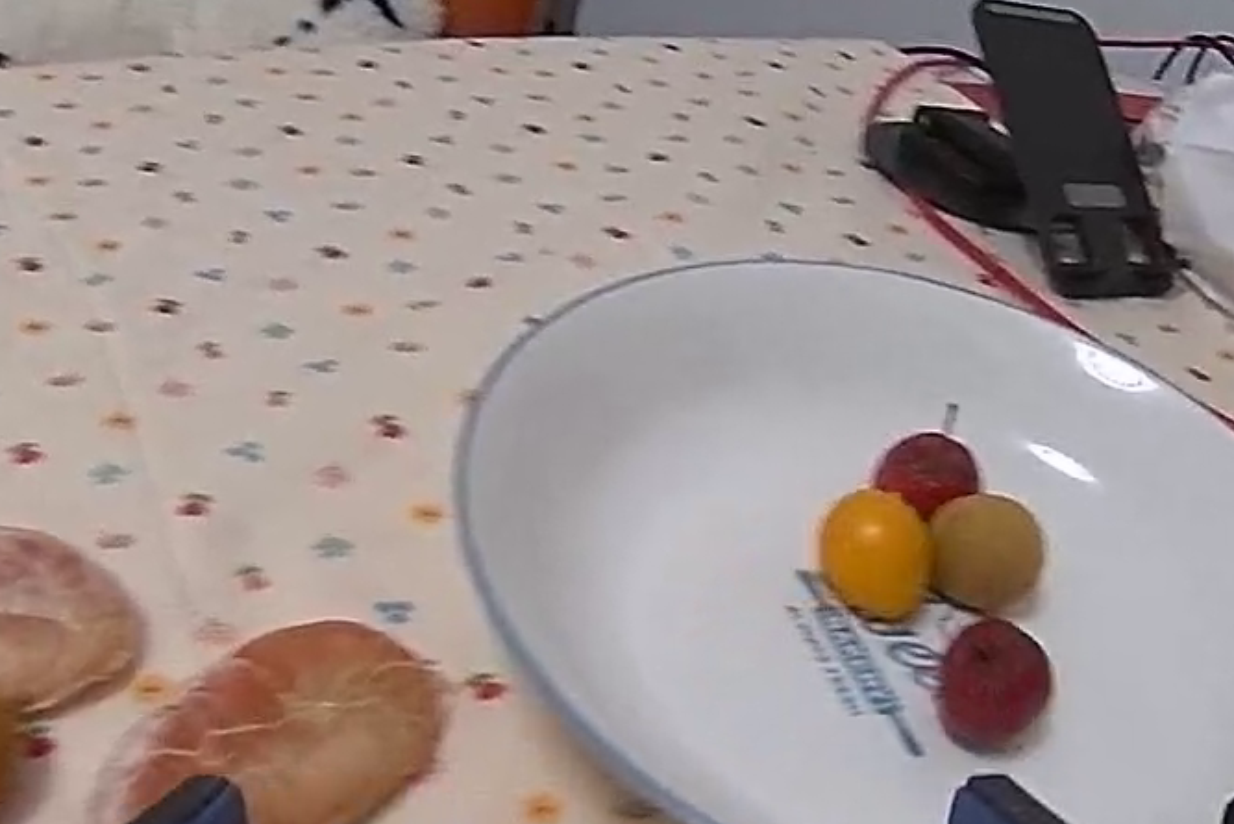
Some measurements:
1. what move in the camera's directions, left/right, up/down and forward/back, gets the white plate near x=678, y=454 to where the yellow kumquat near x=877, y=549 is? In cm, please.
Right: 4.1 centimetres, down: 2.0 centimetres, back: 2.9 centimetres
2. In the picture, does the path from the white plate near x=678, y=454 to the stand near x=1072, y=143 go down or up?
Up
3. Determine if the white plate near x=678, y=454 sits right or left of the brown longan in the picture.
Left
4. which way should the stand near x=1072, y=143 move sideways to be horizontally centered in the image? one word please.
Left
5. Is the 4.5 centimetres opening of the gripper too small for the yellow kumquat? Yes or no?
No
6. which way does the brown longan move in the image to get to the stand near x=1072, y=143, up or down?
Up
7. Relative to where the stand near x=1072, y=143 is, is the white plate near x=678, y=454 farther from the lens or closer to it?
Closer
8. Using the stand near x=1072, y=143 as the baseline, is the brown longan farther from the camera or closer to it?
Closer
